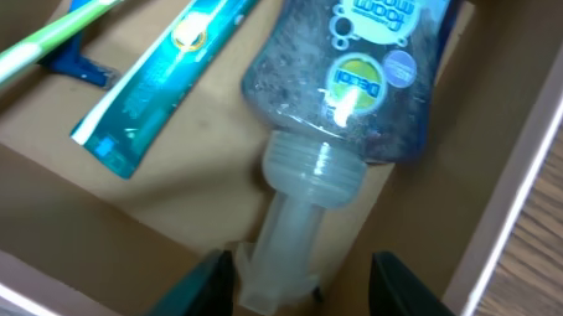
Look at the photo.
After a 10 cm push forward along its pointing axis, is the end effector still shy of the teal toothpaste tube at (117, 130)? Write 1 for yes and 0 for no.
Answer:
0
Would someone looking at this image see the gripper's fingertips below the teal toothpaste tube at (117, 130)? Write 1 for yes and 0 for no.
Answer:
1
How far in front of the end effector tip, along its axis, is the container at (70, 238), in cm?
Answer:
2.6 cm
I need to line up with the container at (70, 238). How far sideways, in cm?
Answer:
left 7.0 cm
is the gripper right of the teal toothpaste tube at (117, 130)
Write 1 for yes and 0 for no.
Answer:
1
